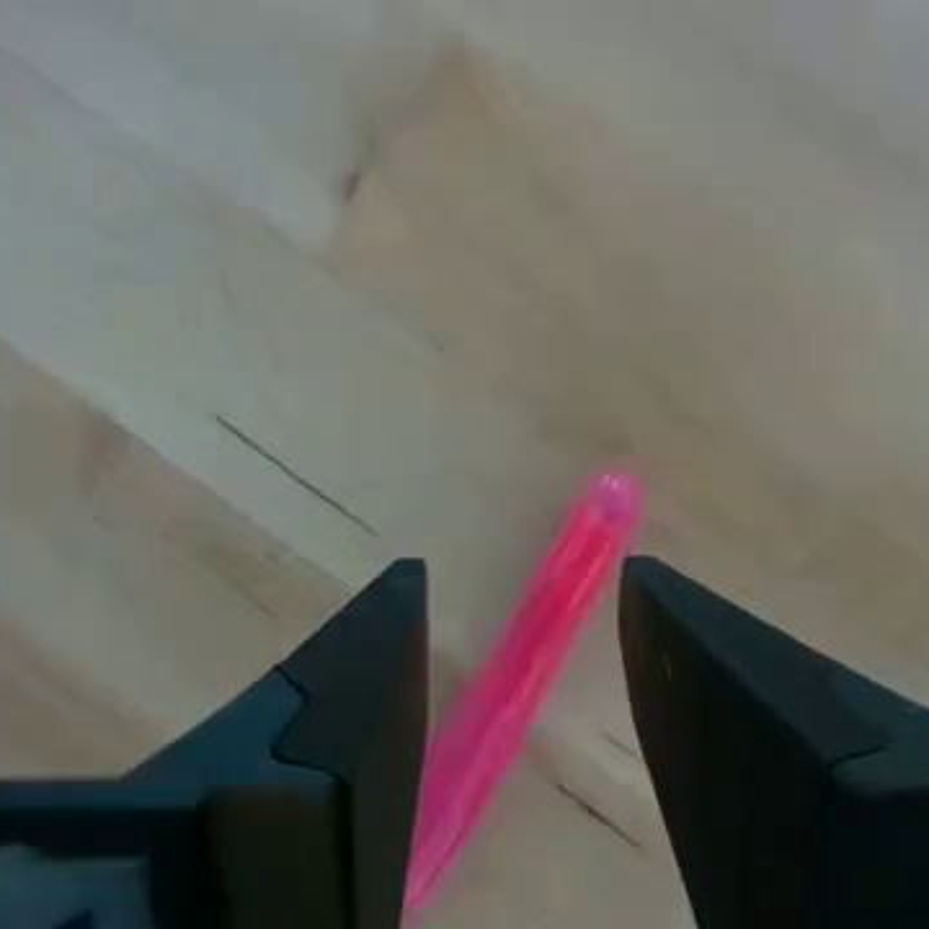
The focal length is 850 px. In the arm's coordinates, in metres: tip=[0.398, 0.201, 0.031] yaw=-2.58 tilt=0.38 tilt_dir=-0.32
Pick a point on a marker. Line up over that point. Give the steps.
Marker: pixel (530, 656)
Spot straight below the gripper: (572, 552)
Gap right in the image ≈ -0.007 m
Gap up in the image ≈ -0.018 m
Image right, in the arm's axes = (cos(yaw), sin(yaw)) = (cos(-2.58), sin(-2.58)) = (-0.846, -0.533)
Image up, in the arm's axes = (-sin(yaw), cos(yaw)) = (0.533, -0.846)
Move = gap right × image right + gap up × image up = -0.007 × (-0.846, -0.533) + (-0.018) × (0.533, -0.846) = (-0.004, 0.019) m
Target = tip + move = (0.398, 0.201) + (-0.004, 0.019) = (0.394, 0.220) m
Distance to move = √((-0.004)² + 0.019²) = 0.019 m
Lined up before moving (within 0.02 m)? 0.019 < 0.02, so yes
